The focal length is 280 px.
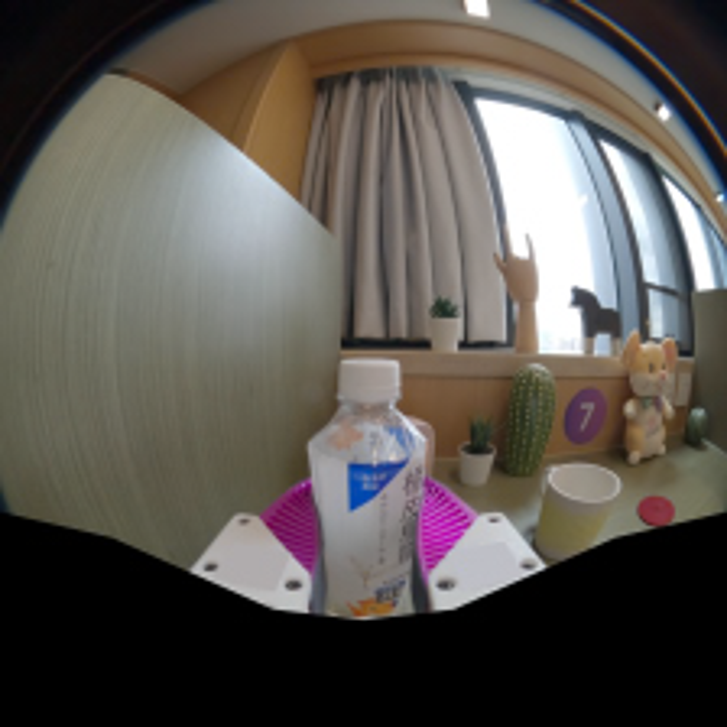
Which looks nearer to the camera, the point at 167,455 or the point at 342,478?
the point at 342,478

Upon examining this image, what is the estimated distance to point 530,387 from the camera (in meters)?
0.38

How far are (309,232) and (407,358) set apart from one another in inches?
10.67

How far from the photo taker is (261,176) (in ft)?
0.73

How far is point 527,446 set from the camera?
0.39 metres

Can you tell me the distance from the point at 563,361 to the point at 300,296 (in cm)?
46.6

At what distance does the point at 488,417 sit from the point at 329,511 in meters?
0.45

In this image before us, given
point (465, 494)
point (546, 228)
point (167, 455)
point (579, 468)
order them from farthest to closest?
point (546, 228)
point (465, 494)
point (579, 468)
point (167, 455)

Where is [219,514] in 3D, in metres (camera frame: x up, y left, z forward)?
(-0.126, 0.121, 0.188)

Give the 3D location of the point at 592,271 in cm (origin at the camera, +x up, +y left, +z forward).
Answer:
(41.9, -104.3, 92.3)

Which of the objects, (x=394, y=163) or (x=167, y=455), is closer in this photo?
(x=167, y=455)

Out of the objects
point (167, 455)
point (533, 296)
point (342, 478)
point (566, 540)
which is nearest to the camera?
point (342, 478)

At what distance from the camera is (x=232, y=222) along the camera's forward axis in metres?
0.20

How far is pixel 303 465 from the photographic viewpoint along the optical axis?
0.36 metres

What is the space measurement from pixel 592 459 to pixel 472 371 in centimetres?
32.5

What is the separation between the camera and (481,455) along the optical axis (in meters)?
0.38

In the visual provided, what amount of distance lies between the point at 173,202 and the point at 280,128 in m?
0.88

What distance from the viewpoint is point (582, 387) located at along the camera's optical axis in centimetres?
42.8

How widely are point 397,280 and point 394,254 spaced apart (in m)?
0.08

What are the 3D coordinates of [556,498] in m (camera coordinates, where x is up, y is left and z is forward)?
(-0.132, -0.187, 0.204)

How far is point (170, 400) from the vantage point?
151 mm

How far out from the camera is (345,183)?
0.76 metres

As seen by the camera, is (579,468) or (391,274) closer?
(579,468)
